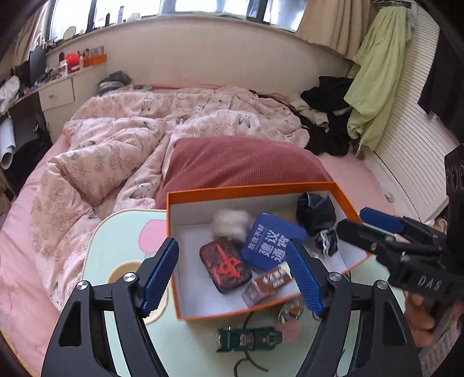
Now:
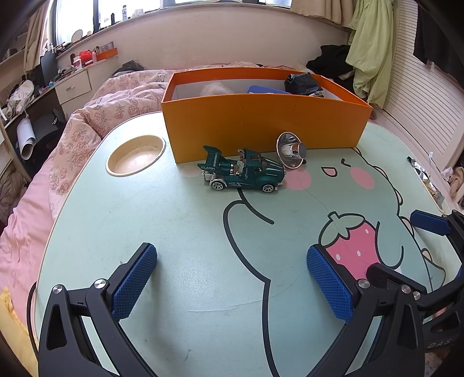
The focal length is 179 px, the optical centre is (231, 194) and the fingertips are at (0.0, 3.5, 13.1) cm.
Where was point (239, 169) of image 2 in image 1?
[247, 339]
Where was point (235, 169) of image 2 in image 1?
[244, 339]
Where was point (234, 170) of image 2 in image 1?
[243, 340]
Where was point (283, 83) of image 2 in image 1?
[295, 199]
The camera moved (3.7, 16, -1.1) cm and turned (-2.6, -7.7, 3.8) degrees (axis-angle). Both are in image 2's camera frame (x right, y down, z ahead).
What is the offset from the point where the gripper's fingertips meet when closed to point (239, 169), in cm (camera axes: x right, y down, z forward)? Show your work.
Match in image 1: (247, 339)
Lens distortion: too large to triangulate
Depth: about 14.0 cm
Right of the camera = (x - centre x) * depth / focal length = (239 - 231) * 14.0 / 179 = 0.6 cm
Down from the camera = (y - centre y) * depth / focal length = (169 - 194) * 14.0 / 179 = -2.0 cm
Offset = (right, down, depth) - fingertips = (0.6, -2.0, 14.0) - (0.0, 3.5, 13.1) = (0.6, -5.5, 0.9) cm
Would closing now pinch that exact spot? no
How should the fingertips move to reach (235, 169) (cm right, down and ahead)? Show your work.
Match in image 1: (244, 339)
Lens distortion: too large to triangulate
Depth: about 14.5 cm
Right of the camera = (x - centre x) * depth / focal length = (235 - 231) * 14.5 / 179 = 0.3 cm
Down from the camera = (y - centre y) * depth / focal length = (169 - 194) * 14.5 / 179 = -2.0 cm
Offset = (right, down, depth) - fingertips = (0.3, -2.0, 14.5) - (0.0, 3.5, 13.1) = (0.3, -5.5, 1.4) cm
Would closing now pinch that exact spot? no
